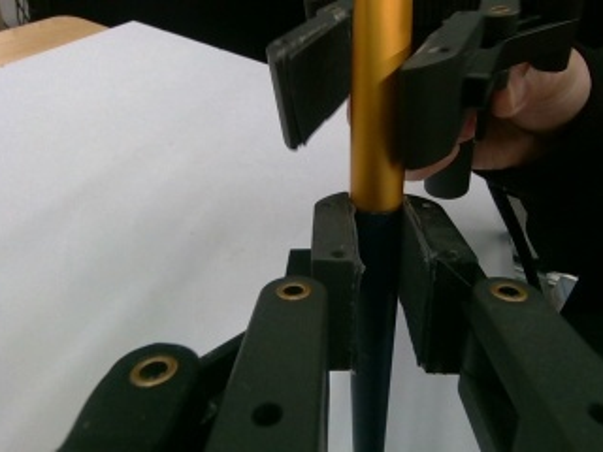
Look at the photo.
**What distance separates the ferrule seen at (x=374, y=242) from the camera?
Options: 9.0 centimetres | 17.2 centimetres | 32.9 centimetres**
9.0 centimetres

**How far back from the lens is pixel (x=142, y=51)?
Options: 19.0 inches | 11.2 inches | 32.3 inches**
19.0 inches

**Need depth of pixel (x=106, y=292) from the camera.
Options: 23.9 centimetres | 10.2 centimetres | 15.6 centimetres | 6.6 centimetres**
23.9 centimetres

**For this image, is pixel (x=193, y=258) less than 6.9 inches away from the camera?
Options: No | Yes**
No

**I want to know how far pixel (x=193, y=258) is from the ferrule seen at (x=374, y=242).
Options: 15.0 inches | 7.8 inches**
7.8 inches

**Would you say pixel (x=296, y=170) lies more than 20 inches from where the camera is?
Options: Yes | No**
No

